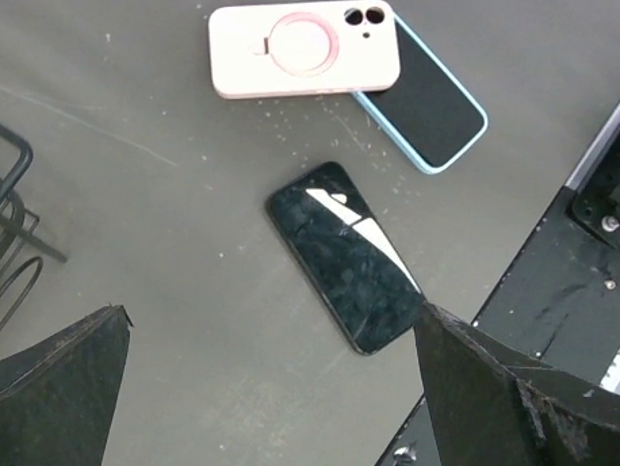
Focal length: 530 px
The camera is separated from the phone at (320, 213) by 41.7 cm.
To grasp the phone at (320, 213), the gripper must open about 7.1 cm.
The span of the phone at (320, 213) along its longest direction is 14.5 cm.
